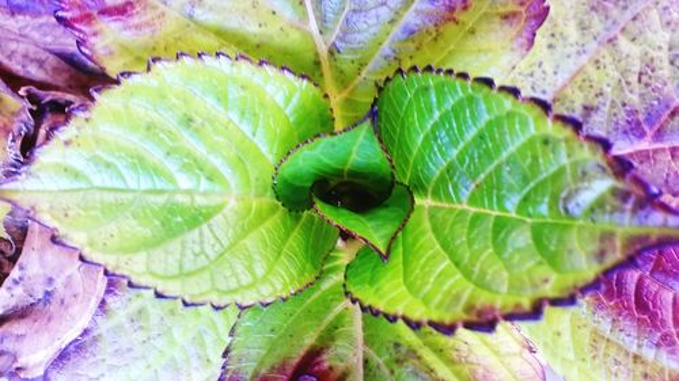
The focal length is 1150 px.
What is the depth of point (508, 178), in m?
0.213
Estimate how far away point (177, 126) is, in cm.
23.1
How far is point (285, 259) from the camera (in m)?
0.240
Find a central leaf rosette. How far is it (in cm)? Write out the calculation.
Pixel: (346, 185)
Edges: (292, 151), (404, 220)
Apparent span = sqrt((404 - 292)^2 + (220 - 151)^2) = 132 px
Real span: about 2.7 cm
Distance = focal length * real span / apparent span = 1150 * 2.7 / 132 = 23.5 cm
